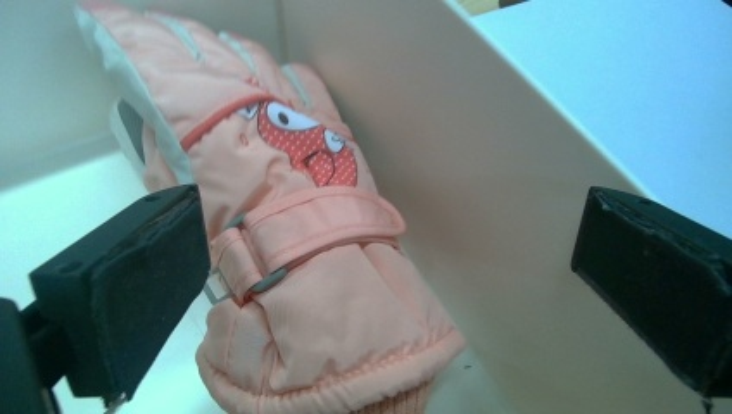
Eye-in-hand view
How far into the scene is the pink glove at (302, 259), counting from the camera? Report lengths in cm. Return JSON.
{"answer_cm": 11.5}
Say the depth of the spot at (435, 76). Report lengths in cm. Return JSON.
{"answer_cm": 14.2}
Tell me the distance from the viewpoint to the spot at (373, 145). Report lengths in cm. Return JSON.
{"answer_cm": 20.5}
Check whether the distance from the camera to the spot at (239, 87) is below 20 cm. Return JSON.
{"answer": true}
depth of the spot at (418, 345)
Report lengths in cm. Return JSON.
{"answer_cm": 12.0}
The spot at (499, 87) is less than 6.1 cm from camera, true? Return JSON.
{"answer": false}
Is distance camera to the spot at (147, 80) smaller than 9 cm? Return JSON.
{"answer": false}
